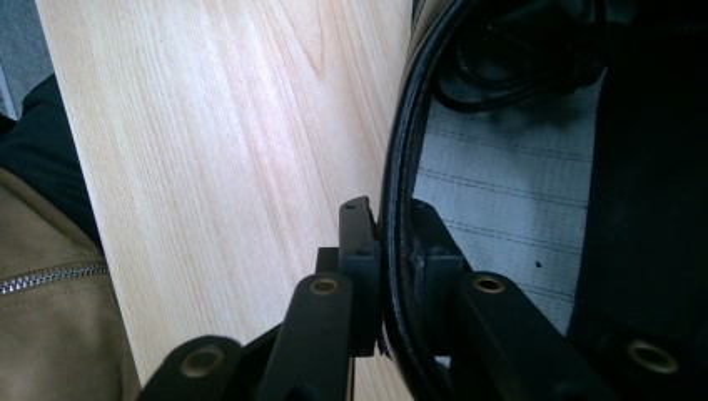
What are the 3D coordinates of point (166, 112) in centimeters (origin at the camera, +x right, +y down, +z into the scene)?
(-9.0, -4.2, 17.4)

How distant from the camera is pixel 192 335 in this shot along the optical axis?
170 millimetres

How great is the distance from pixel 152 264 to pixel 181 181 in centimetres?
4.3

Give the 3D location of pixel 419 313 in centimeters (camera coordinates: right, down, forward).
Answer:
(1.4, 2.4, 7.7)

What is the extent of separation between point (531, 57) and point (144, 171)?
0.179 m

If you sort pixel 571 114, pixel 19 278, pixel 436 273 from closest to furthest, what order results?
pixel 436 273 → pixel 571 114 → pixel 19 278

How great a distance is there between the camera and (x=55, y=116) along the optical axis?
27.2 centimetres

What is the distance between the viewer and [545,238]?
0.147 m

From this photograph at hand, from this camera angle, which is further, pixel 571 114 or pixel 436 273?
pixel 571 114

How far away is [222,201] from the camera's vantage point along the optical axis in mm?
169

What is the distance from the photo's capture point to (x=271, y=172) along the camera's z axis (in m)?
0.166

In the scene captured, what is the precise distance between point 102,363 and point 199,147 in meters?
0.145

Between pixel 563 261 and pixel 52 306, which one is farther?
pixel 52 306

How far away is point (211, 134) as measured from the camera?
0.171 metres

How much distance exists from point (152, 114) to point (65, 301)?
125 millimetres

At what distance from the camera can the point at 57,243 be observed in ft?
0.730

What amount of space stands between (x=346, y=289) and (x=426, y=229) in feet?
0.084

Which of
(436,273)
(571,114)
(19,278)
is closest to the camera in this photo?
(436,273)

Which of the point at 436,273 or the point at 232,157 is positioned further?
the point at 232,157

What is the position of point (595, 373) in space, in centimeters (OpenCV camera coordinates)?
(3.3, 2.4, 4.9)

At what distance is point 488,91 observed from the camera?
146 mm

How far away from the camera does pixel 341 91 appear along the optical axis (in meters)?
0.163

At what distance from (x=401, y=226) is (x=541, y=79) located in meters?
0.100
